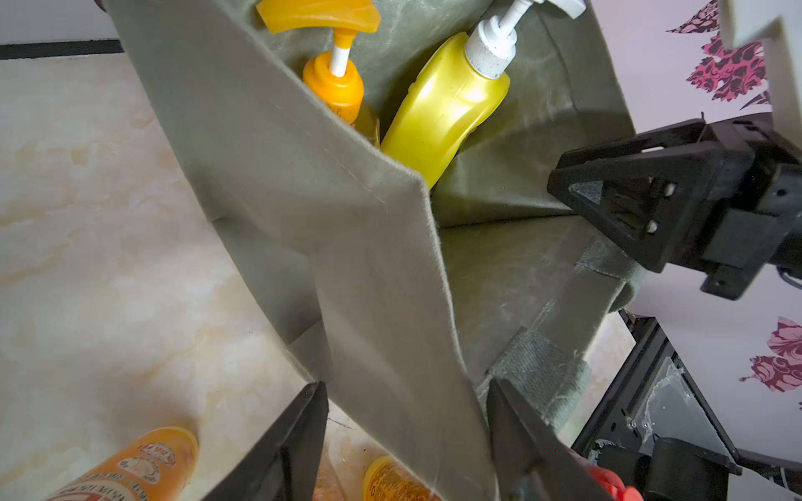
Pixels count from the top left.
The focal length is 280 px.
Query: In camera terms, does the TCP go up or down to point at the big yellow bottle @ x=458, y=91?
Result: up
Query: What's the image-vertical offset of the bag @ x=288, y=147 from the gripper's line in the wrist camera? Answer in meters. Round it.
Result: 0.07 up
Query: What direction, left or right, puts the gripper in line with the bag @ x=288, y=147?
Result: left
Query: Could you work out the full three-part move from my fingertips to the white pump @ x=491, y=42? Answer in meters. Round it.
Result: 0.06 right, 0.12 up and 0.18 forward
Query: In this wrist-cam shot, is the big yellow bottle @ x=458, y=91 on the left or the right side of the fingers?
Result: right
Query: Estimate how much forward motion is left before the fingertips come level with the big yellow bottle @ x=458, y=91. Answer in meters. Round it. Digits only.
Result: 0.19
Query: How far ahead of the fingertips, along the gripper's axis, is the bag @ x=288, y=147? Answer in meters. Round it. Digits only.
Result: 0.03
